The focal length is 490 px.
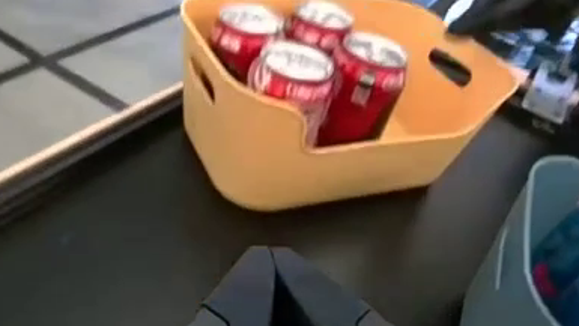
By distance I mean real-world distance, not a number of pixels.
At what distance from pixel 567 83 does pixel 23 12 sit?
220.8cm

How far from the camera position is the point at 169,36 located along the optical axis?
228.3 centimetres

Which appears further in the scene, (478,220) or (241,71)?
(478,220)

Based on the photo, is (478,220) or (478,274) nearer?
(478,274)

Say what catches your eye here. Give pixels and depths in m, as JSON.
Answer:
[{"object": "yellow bin", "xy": [340, 161], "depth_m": 0.380}]

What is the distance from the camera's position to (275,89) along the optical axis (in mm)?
344

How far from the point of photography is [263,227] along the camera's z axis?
39.9cm

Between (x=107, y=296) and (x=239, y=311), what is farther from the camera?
(x=107, y=296)

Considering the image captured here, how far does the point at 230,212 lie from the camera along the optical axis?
0.403 metres

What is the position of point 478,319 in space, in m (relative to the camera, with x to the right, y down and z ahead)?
(0.119, 0.100, 0.323)

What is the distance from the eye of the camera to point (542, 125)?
65.4 cm

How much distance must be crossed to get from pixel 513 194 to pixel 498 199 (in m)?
0.024

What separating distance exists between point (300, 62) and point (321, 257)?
0.152 metres

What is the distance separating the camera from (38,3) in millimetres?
2226

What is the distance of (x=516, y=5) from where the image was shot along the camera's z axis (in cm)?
42.1

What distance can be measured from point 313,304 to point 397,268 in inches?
13.51

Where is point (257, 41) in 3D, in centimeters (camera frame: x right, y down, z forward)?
(-2.6, -9.5, 38.5)

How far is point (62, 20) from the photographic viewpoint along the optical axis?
7.087ft
